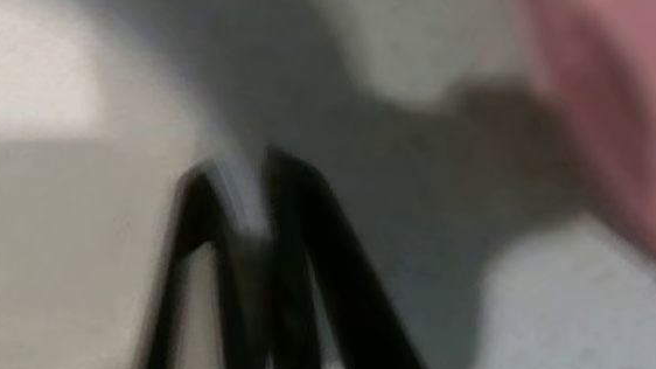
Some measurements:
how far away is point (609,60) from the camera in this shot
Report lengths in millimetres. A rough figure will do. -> 152 mm
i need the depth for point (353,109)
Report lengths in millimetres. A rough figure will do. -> 160 mm
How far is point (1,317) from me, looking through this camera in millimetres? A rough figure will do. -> 154 mm
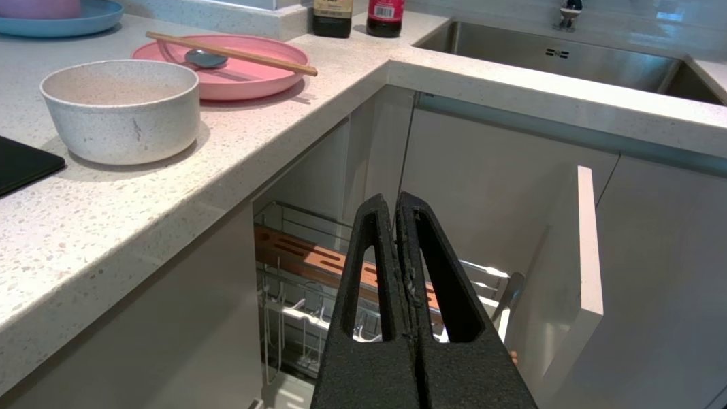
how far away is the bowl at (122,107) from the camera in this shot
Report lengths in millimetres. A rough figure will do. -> 308 mm
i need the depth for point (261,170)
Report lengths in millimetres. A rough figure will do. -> 410 mm
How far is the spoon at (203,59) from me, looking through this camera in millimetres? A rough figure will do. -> 544 mm
